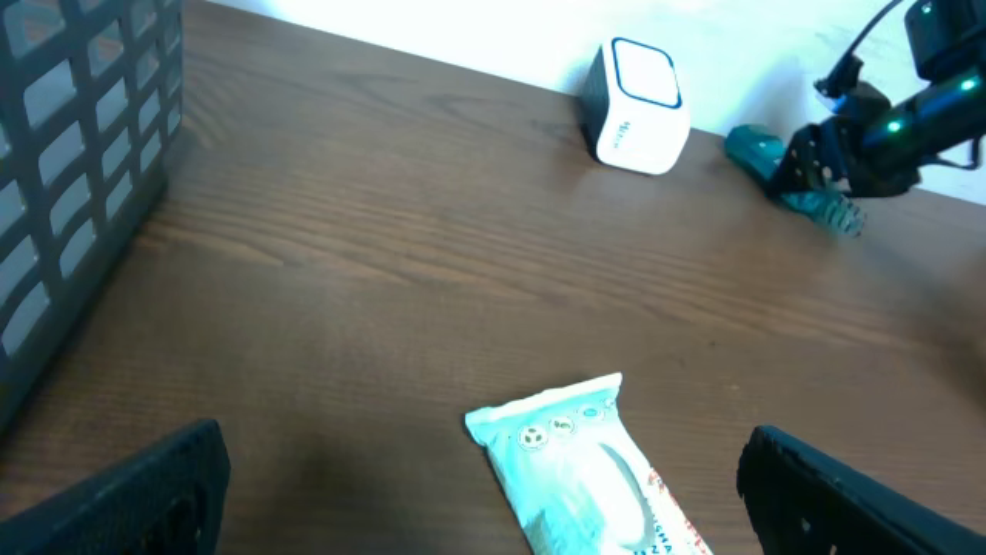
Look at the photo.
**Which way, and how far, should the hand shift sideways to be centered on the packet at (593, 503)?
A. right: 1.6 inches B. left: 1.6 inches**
A

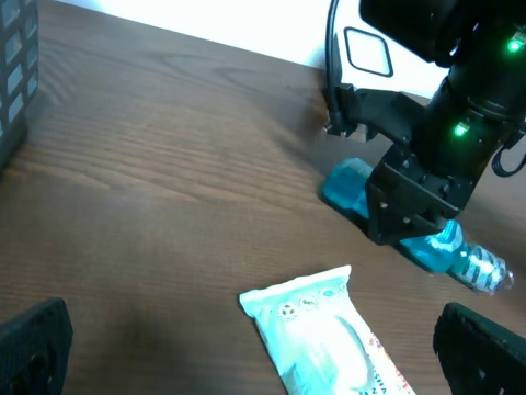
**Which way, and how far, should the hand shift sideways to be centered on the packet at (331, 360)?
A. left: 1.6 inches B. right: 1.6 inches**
B

